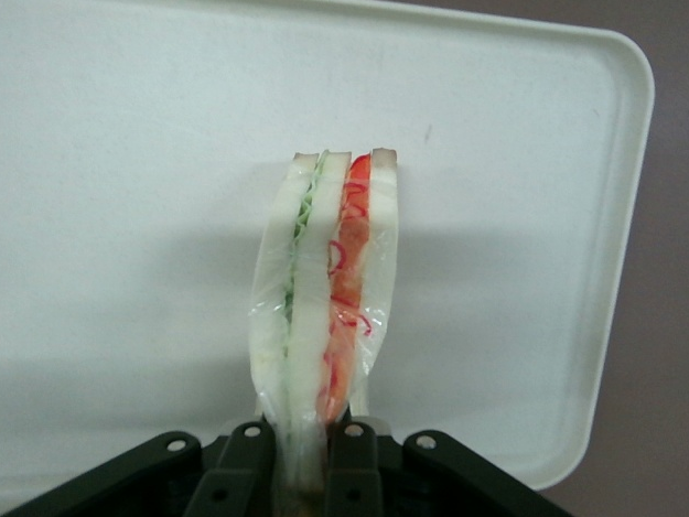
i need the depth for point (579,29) 22.0 cm
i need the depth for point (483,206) 23.3 cm
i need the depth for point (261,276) 13.9 cm
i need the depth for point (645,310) 26.2 cm
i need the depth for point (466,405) 25.6 cm
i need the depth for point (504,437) 26.5 cm
